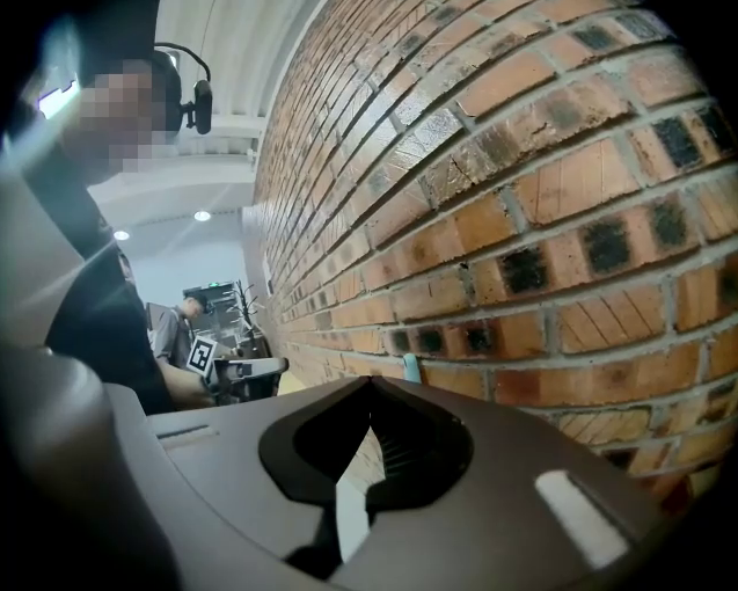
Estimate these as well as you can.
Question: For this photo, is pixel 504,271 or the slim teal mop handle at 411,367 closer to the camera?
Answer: Going with pixel 504,271.

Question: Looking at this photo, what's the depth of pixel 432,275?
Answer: 206mm.

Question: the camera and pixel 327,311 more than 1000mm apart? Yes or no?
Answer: No.

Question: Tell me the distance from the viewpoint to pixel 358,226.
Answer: 295mm, roughly.

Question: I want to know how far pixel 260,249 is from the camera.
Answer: It's roughly 1371mm from the lens.

